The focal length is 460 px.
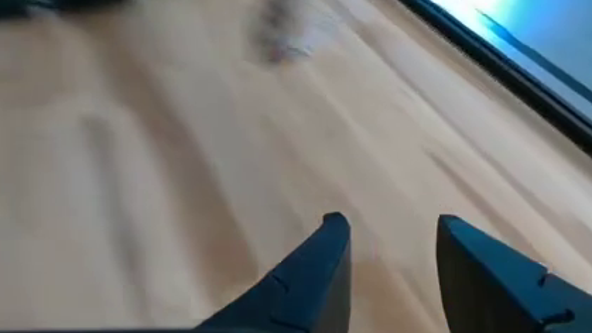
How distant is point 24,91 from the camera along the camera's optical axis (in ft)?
1.597

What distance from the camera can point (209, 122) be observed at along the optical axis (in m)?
0.450

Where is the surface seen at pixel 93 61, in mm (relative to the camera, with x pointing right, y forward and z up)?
(-215, 521, 114)

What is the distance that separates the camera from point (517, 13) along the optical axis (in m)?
2.286

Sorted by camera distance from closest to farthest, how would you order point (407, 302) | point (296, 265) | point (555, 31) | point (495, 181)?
point (296, 265)
point (407, 302)
point (495, 181)
point (555, 31)

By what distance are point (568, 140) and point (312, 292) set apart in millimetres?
440

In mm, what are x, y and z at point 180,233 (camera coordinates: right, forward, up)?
(-86, 364, -51)

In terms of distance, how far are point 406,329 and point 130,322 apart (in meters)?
0.182

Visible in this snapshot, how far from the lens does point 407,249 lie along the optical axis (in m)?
0.345

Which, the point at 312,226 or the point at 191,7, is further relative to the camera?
the point at 191,7

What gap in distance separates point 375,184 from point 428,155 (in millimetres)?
63

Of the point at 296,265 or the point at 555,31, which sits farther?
the point at 555,31

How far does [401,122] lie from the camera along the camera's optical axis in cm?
44.2

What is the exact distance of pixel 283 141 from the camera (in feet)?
1.407

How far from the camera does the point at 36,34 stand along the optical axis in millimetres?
556

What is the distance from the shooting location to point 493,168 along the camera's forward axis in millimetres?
396

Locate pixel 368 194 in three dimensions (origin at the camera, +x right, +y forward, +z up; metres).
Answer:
(0.062, 0.382, -0.023)

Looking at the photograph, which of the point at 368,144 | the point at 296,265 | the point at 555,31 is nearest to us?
the point at 296,265

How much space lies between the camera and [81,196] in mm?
392

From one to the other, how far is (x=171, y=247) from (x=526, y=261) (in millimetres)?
313

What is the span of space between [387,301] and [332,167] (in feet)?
0.435

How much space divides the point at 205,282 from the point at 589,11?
2743 mm

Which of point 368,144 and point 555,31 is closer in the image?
point 368,144
